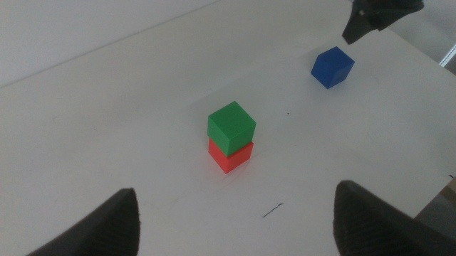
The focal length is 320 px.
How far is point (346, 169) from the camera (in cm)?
54.2
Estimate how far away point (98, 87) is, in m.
0.62
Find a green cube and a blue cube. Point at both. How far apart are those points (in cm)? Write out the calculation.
Green cube: at (231, 124), depth ≈ 44.9 cm
Blue cube: at (333, 65), depth ≈ 61.1 cm
Difference across the image ≈ 22.4 cm
Depth difference = 61.1 - 44.9 = 16.2 cm
Total distance = √(difference across the image² + depth difference²) = √(22.4² + 16.2²) = 27.6 cm
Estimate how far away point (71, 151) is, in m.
0.54
